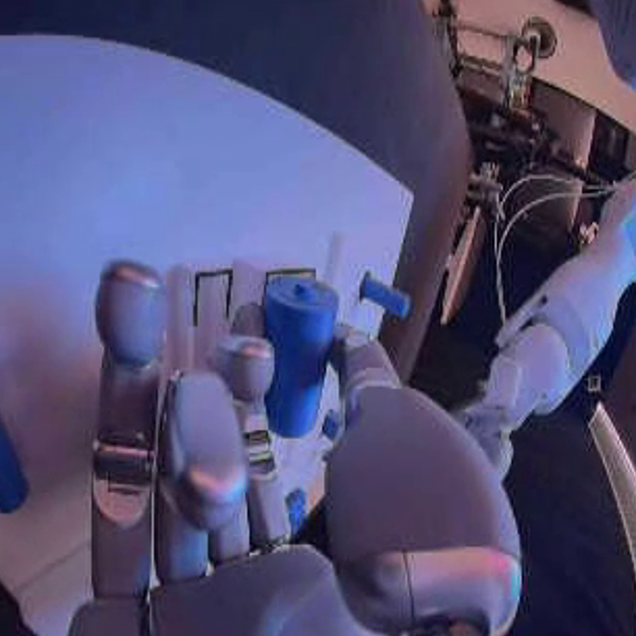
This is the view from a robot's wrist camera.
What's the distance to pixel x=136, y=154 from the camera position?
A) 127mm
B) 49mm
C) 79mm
C) 79mm
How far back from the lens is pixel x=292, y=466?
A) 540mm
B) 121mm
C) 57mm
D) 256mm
D) 256mm
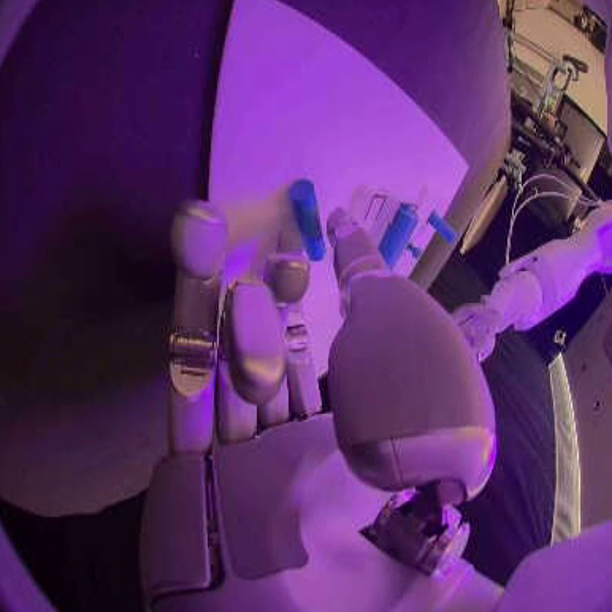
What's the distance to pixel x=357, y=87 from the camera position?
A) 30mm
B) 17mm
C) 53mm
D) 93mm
D) 93mm
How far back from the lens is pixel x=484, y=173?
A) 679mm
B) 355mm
B) 355mm
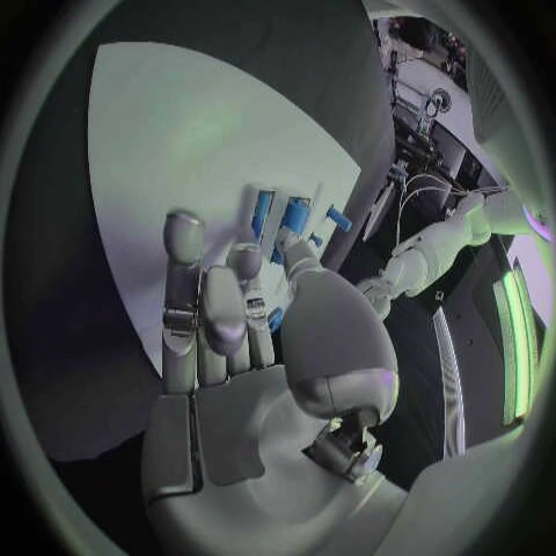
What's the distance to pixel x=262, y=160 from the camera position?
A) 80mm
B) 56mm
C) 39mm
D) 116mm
D) 116mm
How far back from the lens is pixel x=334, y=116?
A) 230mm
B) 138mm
B) 138mm
